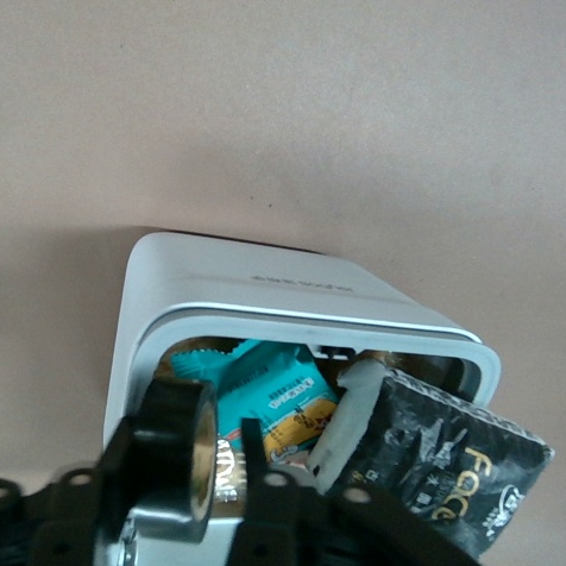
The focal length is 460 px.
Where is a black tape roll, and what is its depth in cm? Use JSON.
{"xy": [177, 421], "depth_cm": 14.1}
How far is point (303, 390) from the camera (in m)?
0.18
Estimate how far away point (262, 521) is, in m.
0.09
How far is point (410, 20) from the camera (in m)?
0.24
